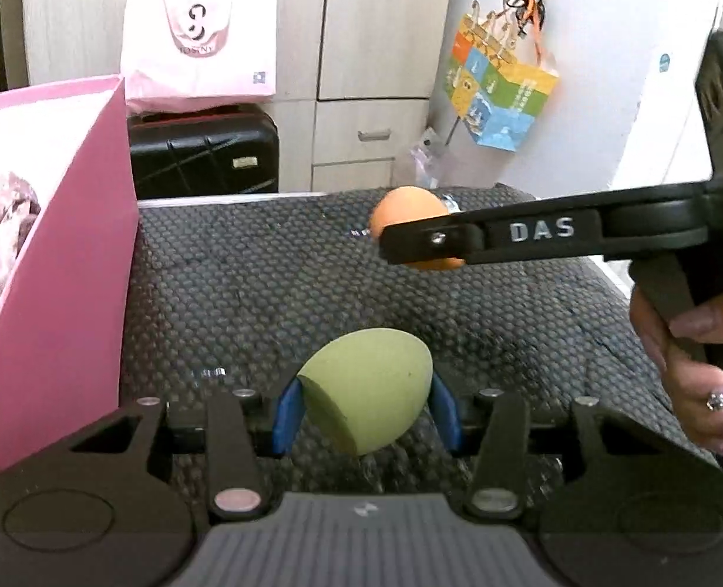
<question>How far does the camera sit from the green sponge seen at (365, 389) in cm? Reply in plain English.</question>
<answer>The camera is 12.6 cm from the green sponge seen at (365, 389).</answer>
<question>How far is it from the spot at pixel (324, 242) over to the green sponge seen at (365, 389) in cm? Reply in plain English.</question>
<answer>That's roughly 19.0 cm.</answer>
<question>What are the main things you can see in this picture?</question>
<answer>Gripper, green and orange objects, pink box, bags, black case, cabinets, a hand</answer>
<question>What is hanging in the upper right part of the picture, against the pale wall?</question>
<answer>A colorful bag</answer>
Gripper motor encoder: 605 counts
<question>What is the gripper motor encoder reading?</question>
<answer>605 counts</answer>
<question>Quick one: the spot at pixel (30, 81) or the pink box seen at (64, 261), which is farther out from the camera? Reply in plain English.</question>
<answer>I'd go with the spot at pixel (30, 81).</answer>
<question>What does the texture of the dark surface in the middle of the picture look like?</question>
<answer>It is covered in small raised bumps, like bubble wrap.</answer>
